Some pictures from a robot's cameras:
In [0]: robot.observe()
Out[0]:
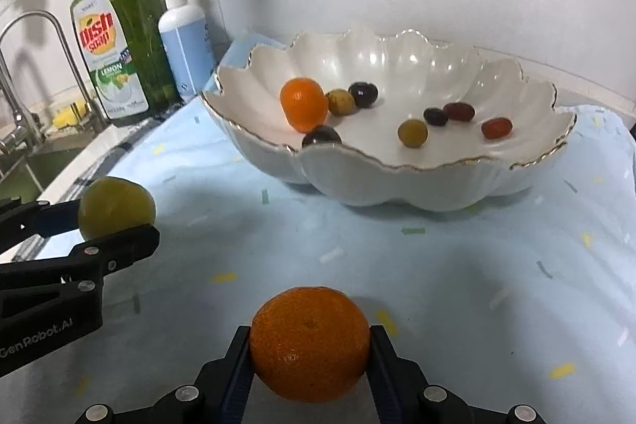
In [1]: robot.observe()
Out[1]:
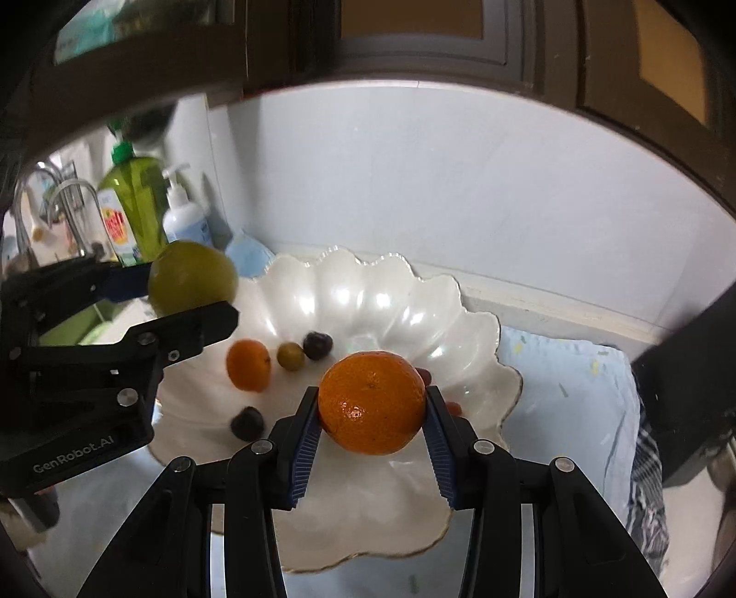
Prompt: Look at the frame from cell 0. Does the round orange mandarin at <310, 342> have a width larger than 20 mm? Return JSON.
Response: {"result": true}

